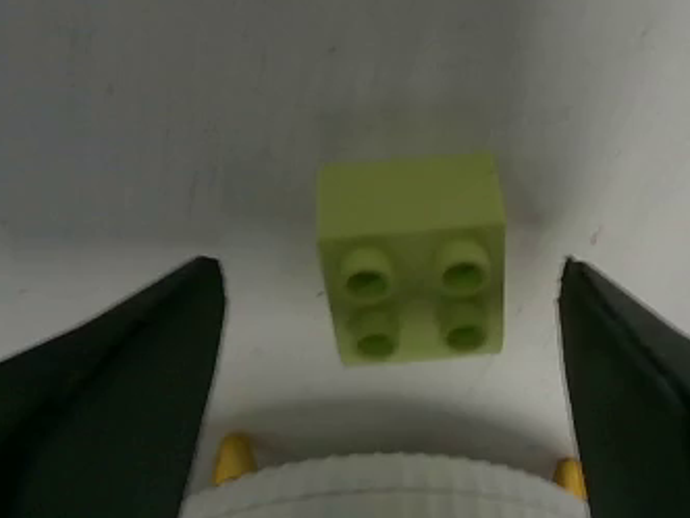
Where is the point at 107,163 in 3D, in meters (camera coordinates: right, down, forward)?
(-0.042, -0.017, 0.147)

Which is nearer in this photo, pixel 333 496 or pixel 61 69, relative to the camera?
pixel 61 69

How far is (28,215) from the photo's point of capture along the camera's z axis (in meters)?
0.16

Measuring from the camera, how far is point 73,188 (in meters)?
0.15

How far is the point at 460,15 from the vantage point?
0.12 metres

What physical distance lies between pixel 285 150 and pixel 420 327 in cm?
4.0

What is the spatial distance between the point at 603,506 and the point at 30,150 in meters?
0.11

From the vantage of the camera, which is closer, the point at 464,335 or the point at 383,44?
the point at 383,44

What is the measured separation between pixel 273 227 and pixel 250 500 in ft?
0.19

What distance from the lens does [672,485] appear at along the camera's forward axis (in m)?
0.08

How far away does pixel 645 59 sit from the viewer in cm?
12.9

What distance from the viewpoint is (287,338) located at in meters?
0.18

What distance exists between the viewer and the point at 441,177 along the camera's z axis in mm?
140

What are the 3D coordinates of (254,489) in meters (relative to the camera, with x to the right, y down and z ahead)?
(-0.018, 0.048, 0.178)

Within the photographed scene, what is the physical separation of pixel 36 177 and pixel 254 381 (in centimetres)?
7.0

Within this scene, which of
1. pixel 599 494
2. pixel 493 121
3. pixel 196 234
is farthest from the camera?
pixel 196 234

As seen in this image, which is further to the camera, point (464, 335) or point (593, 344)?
point (464, 335)

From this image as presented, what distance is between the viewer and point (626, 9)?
122 millimetres

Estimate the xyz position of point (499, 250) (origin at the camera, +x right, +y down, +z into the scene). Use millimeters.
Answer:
(26, -1, 137)

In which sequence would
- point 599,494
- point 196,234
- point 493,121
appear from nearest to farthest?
point 599,494 < point 493,121 < point 196,234

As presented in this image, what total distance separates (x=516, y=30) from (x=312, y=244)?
0.194ft

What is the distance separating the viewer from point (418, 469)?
0.18 m

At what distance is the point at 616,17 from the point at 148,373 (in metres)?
0.09
